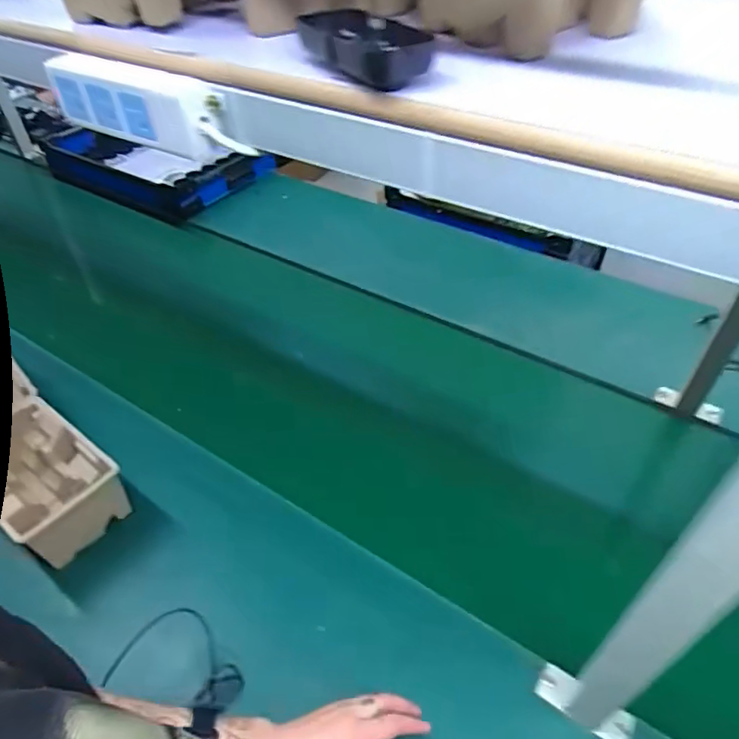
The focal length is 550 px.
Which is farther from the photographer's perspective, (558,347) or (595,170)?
(558,347)

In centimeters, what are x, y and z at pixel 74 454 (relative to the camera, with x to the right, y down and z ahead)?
(-44.1, 12.7, 81.6)

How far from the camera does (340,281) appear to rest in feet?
4.092

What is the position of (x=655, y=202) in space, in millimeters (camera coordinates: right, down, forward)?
(145, -85, 278)

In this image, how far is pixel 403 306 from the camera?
1192mm

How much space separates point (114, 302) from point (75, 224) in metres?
0.339

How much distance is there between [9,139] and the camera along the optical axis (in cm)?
183.6

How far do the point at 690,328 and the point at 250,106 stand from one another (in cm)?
100.4

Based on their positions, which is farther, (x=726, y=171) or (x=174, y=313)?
(x=174, y=313)

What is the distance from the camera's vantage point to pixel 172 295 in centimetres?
144.1

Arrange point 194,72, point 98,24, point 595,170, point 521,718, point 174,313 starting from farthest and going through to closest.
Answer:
point 174,313 > point 521,718 > point 98,24 > point 194,72 > point 595,170

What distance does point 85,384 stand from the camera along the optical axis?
1.045m

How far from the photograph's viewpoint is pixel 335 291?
4.090 feet

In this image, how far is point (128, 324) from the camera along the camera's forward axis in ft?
4.910

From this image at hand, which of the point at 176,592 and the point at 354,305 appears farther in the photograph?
the point at 354,305

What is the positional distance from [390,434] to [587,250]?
82.6cm

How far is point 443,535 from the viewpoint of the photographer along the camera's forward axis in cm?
137.4

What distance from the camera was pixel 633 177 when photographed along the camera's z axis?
10.97 inches

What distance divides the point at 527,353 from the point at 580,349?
5.23 inches

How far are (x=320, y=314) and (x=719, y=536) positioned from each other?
1.009 m

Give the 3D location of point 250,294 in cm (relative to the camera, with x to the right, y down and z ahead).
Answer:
(-29.0, -18.3, 133.2)

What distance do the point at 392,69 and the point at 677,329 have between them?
38.09 inches

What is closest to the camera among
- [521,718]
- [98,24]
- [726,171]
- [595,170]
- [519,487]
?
[726,171]
